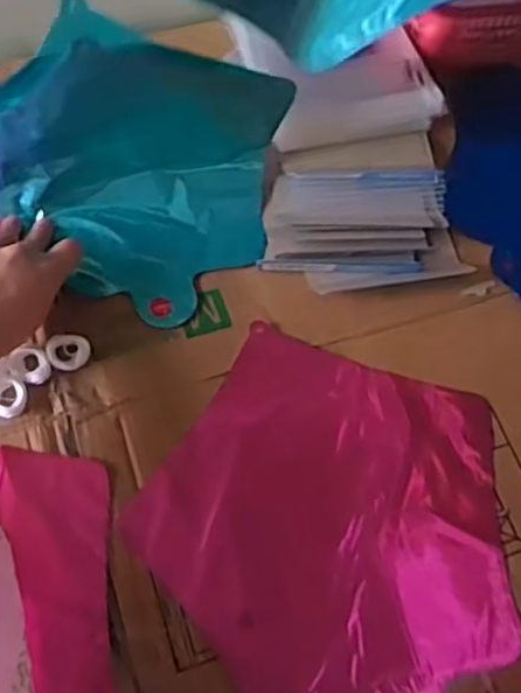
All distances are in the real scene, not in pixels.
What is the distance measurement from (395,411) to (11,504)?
0.256 metres

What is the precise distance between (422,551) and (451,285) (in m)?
0.195

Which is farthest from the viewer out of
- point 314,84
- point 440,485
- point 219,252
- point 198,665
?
point 314,84

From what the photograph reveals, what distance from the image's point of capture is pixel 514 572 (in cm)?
49.6

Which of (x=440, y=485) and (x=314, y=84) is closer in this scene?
(x=440, y=485)

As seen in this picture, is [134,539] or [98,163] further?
[98,163]

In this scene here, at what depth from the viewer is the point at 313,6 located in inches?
19.29

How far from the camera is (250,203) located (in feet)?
1.917

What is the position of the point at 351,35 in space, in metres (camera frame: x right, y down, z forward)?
(0.057, -0.198, 0.493)

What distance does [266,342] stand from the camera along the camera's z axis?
53.2 cm

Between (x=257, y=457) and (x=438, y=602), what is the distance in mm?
140

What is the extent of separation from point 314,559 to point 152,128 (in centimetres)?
30.0

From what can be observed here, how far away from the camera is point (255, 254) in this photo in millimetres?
564

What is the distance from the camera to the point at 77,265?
21.44 inches

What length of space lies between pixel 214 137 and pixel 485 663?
38.1 centimetres

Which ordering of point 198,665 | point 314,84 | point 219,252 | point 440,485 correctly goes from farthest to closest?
point 314,84 > point 219,252 > point 440,485 > point 198,665

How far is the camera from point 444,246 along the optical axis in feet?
1.932

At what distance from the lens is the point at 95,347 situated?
52.5cm

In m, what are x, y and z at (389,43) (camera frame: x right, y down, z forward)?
(0.105, -0.248, 0.636)

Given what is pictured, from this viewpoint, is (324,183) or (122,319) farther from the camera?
(324,183)

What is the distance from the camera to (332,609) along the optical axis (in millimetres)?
474

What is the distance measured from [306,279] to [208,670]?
0.264m

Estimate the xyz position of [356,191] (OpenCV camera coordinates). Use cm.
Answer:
(7.3, -11.7, 59.0)
